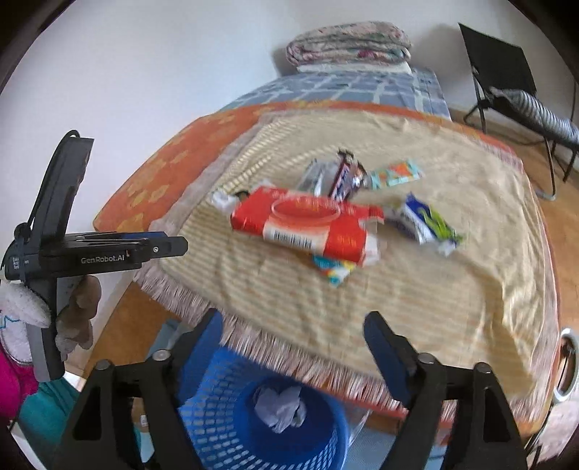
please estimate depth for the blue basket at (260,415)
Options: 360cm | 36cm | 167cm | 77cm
36cm

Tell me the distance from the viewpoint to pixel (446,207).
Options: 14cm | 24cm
24cm

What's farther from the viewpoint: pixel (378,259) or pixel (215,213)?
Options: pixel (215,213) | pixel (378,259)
pixel (215,213)

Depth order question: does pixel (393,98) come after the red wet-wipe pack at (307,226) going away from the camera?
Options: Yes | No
Yes

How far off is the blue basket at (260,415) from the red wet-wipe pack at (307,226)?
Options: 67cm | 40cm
40cm

